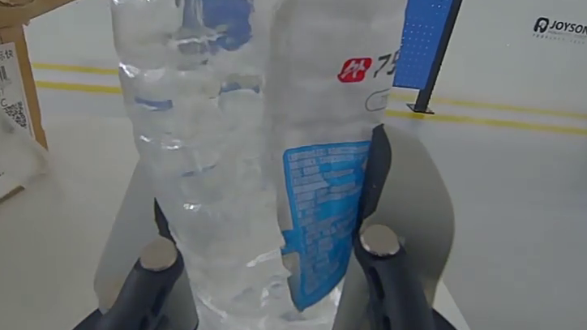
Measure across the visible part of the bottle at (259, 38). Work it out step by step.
True span ~ 6.1 cm
Edge pixels: (115, 50), (402, 27)
Apparent span = sqrt((402 - 115)**2 + (50 - 27)**2) = 288 px
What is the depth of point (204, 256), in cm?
10.0
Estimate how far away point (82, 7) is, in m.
2.002
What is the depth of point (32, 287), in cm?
28.8
